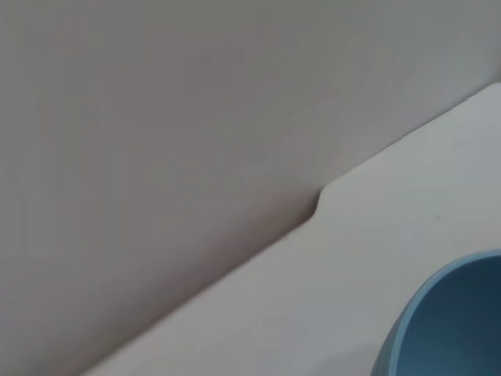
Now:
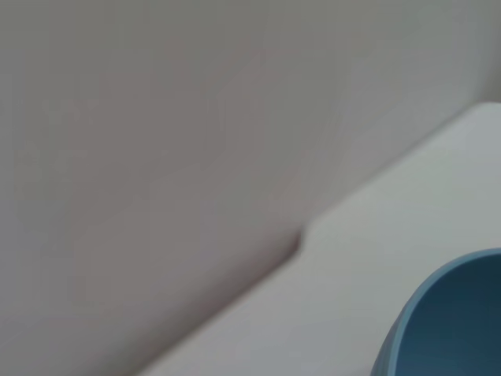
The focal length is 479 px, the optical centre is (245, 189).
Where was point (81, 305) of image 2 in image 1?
[110, 249]
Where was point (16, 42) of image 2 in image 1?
out of view
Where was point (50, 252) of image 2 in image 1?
[86, 192]
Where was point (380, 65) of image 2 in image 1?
[422, 35]
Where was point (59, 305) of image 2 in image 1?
[89, 247]
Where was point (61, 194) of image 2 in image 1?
[102, 133]
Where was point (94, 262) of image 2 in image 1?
[127, 207]
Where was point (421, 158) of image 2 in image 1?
[450, 136]
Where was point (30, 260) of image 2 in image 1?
[66, 198]
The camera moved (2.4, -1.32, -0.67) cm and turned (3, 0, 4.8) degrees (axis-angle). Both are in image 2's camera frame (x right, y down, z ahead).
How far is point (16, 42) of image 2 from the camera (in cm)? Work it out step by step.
In image 1: out of view, so can't triangulate
Depth by eye ≈ 23.5 cm
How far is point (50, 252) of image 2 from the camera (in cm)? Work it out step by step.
In image 1: (86, 192)
Lens distortion: small
Corrected for the turn = (86, 192) rotated by (-3, 0, -4.8) degrees = (87, 230)
Shift in x = 87 - 50 = 37 px
Pixels from centre = 87 - 245 = -158 px
Depth = (focal length * move right - pixels from centre * move ahead) / shift = (479 * 2.4 - (-158) * (-0.67)) / 37 = (1149.6 - 105.86) / 37 = 1043.74 / 37 = 28.2 cm
